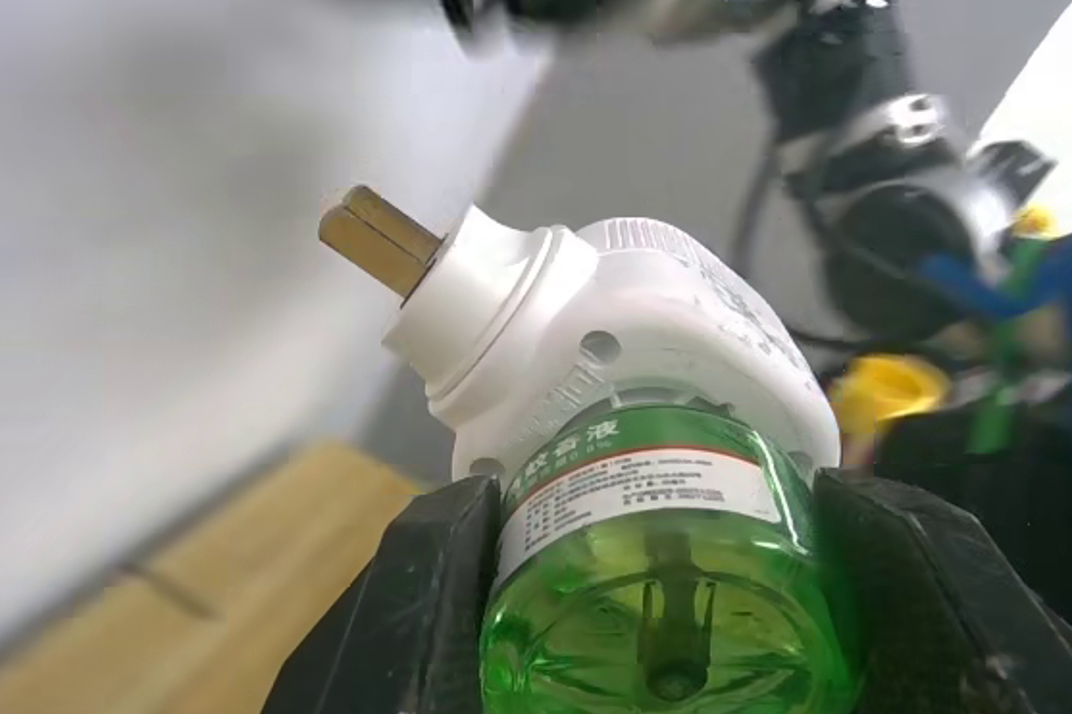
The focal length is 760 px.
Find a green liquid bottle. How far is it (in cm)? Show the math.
Position in the image: (666, 663)
Edge pixels: (491, 603), (849, 603)
Size in pixels = 849 - 491 = 358 px
Physical size ≈ 3.7 cm
Depth = focal length × physical size / size in pixels = 760 × 3.7 / 358 = 7.9 cm
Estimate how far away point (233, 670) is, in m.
0.337
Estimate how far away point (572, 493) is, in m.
0.082
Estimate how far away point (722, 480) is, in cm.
8.1
